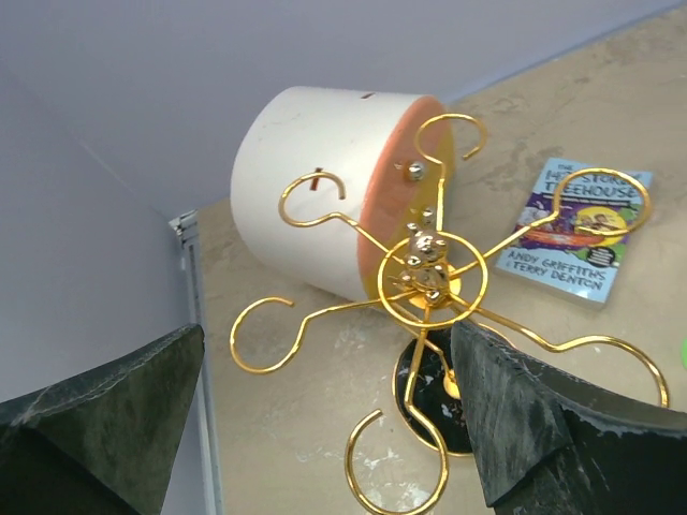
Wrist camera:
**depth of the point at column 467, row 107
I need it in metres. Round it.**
0.72 metres

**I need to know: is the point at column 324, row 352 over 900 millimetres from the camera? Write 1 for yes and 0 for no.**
0

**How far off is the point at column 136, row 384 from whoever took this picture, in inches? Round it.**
4 inches

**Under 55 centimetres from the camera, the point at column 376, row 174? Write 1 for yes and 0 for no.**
1

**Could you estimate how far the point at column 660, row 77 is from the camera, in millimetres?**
639 millimetres

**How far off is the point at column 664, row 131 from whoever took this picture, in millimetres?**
591 millimetres

